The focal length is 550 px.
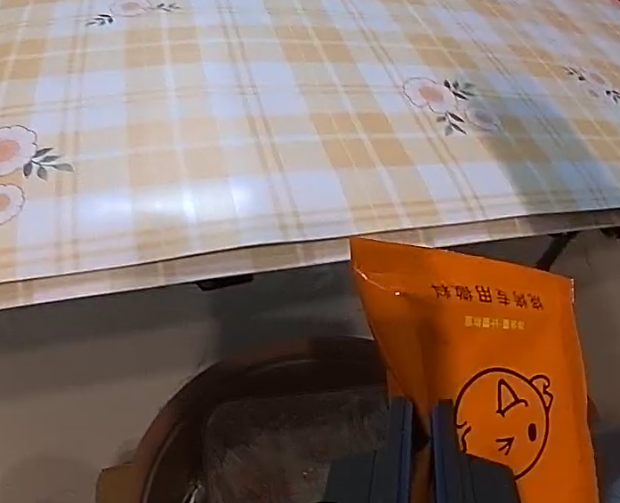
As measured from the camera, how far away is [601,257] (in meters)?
1.038

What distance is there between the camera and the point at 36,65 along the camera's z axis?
0.300 meters

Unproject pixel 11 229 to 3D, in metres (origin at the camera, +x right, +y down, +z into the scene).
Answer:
(-0.139, -0.011, 0.225)

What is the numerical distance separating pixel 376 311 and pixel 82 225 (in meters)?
0.157

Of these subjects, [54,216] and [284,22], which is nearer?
[54,216]

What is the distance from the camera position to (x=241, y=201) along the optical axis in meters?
0.261

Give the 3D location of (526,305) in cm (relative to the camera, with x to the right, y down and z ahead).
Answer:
(5.9, 1.5, 14.1)

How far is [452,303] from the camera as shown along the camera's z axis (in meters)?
0.141

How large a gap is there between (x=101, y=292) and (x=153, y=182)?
62 millimetres

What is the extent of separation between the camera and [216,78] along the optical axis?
12.57 inches

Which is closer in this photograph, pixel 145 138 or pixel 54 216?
pixel 54 216

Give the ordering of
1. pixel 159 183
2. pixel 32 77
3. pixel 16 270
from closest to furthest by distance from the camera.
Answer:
pixel 16 270
pixel 159 183
pixel 32 77

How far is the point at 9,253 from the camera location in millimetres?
218

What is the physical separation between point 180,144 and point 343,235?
9.9 cm

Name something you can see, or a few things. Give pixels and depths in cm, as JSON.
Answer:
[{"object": "bench", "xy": [138, 55], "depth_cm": 32.2}]

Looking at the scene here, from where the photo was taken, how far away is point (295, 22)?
0.381 meters

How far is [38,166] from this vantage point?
251 millimetres

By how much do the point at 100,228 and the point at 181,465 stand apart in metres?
0.148
